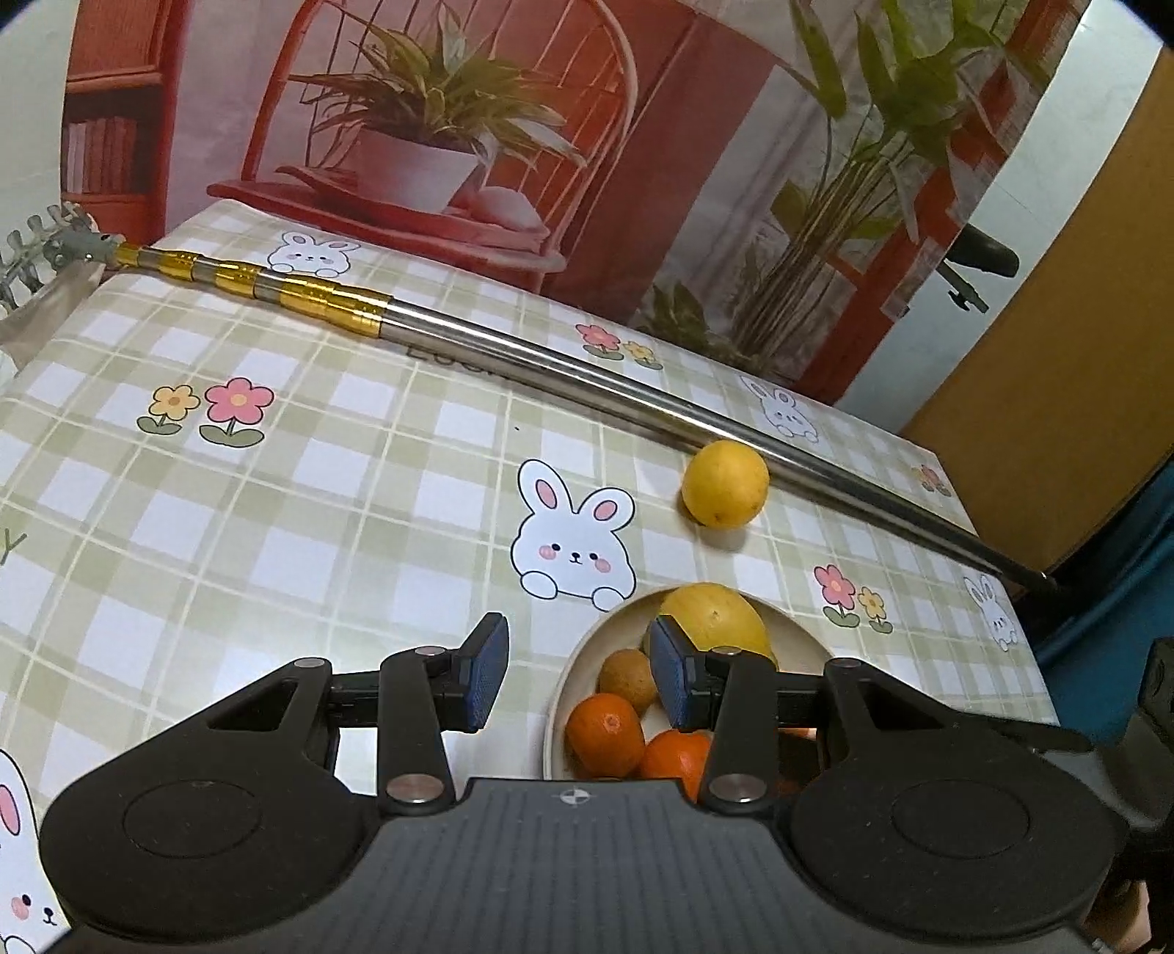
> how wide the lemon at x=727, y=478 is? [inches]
2.1
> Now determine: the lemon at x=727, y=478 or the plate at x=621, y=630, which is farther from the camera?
lemon
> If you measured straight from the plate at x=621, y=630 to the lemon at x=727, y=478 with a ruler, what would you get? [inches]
4.9
